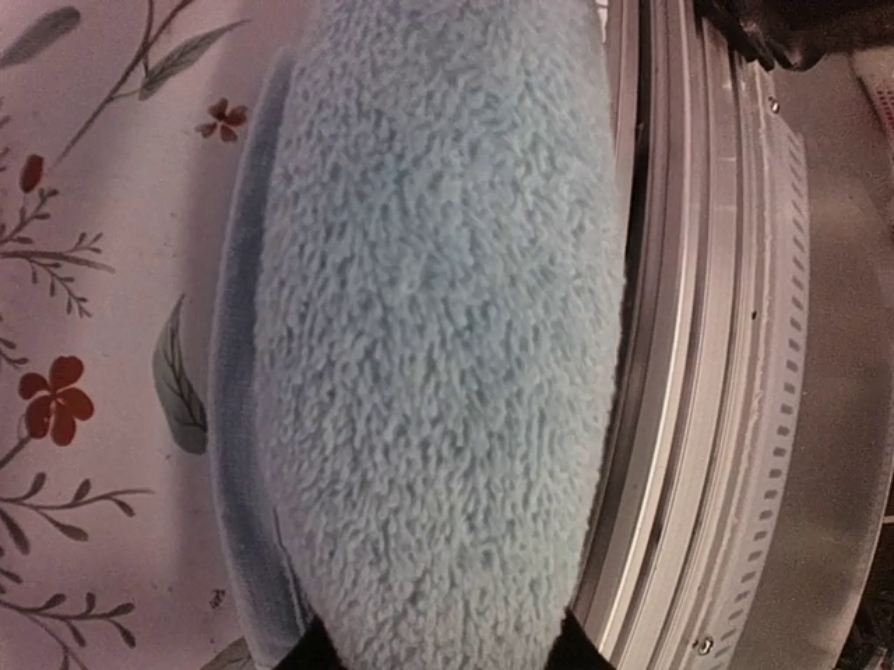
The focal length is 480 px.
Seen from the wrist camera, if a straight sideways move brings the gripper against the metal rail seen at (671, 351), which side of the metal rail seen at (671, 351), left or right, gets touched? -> left
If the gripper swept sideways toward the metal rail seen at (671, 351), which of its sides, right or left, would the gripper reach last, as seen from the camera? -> right
